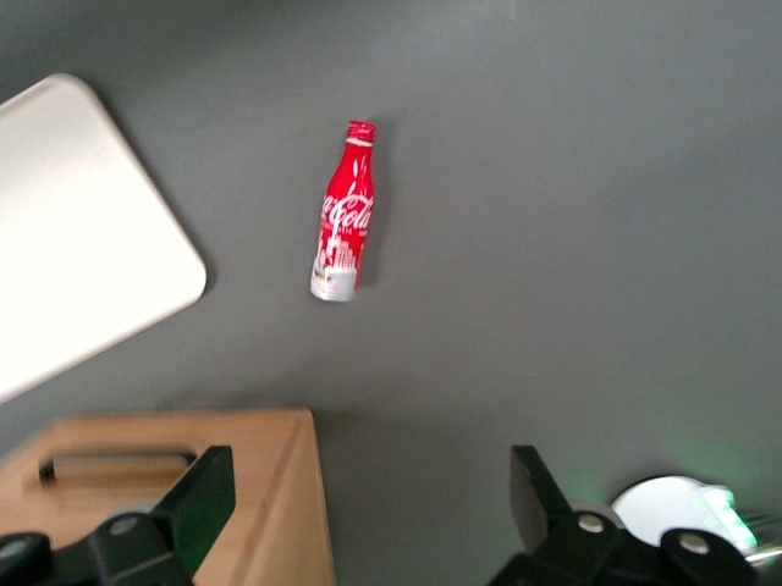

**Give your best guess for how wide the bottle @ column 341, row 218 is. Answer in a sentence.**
To fit around the bottle @ column 341, row 218, the fingers should spread 4.8 cm.

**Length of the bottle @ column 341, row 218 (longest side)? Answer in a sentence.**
Physically, the bottle @ column 341, row 218 is about 18.4 cm in length.

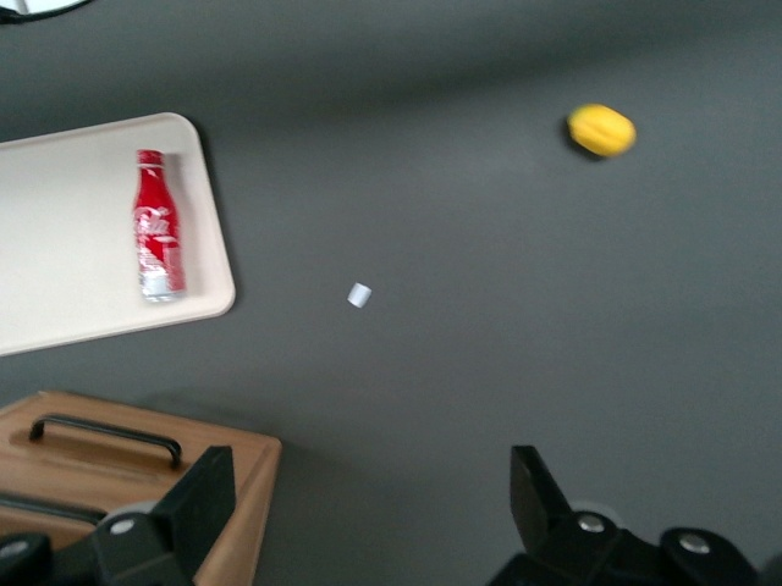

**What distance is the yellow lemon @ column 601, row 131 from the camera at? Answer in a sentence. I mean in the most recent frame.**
Relative to the camera, the yellow lemon @ column 601, row 131 sits at a depth of 59.5 cm.

